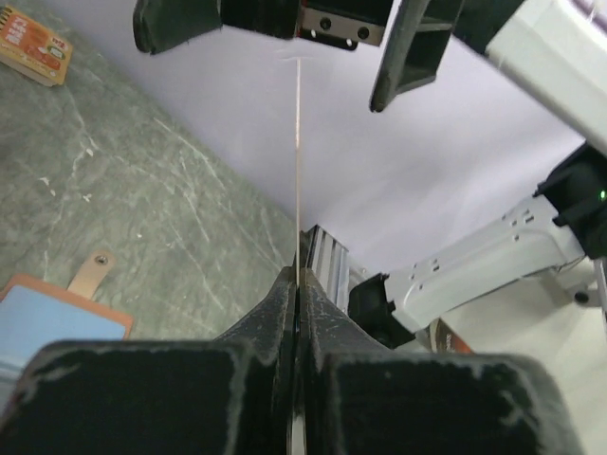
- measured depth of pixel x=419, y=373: 3.3 centimetres.
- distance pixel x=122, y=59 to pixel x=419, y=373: 70.2 centimetres.
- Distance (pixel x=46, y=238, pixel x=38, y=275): 4.1 centimetres.
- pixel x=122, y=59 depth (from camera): 59.7 centimetres.
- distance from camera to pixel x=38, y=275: 32.3 centimetres.
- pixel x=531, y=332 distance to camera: 97.6 centimetres.
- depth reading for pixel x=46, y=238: 34.7 centimetres.
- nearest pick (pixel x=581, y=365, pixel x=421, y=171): Pixel x=421, y=171.
